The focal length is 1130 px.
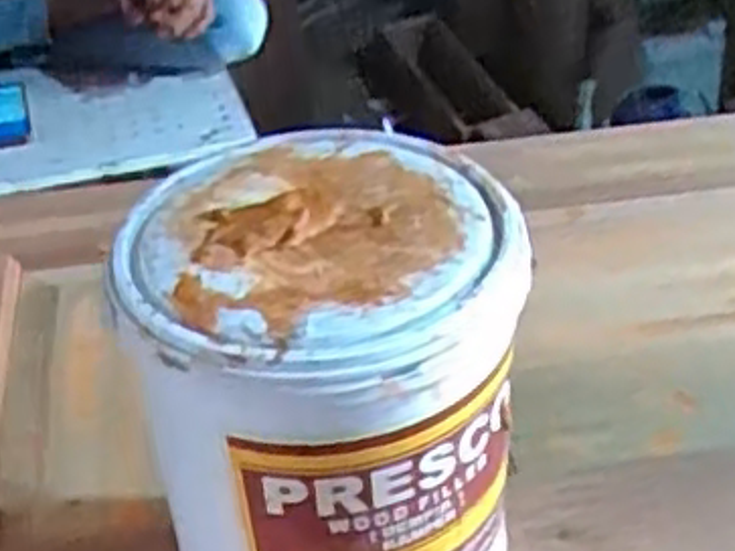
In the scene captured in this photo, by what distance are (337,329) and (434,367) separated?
42 millimetres

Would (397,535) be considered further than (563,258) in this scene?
No

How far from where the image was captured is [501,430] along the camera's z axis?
0.52 meters

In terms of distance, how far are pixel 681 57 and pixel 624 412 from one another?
6.296 ft

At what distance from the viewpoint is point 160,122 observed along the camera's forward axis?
5.061 feet

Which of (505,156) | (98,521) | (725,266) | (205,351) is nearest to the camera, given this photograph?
(205,351)

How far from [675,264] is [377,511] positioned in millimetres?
523

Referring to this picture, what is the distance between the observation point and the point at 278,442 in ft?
1.50

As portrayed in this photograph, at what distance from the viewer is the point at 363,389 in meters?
0.44

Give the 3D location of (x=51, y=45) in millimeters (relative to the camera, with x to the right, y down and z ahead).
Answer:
(-429, -311, 1585)

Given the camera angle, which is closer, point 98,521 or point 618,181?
point 98,521

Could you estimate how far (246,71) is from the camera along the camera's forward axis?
181.5 centimetres

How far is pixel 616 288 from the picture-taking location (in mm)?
910

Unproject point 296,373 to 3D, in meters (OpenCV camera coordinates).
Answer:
(-0.027, 0.038, 0.433)

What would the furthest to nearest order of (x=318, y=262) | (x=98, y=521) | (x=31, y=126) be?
(x=31, y=126) → (x=98, y=521) → (x=318, y=262)

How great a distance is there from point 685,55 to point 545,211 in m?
1.64

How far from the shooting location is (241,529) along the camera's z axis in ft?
1.62

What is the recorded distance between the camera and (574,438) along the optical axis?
742mm

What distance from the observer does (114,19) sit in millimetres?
1562

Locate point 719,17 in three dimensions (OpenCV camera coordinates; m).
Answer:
(0.773, -0.564, 2.499)

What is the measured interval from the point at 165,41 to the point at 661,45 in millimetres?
1331

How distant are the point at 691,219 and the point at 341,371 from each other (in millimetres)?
644

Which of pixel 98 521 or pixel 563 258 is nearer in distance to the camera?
pixel 98 521
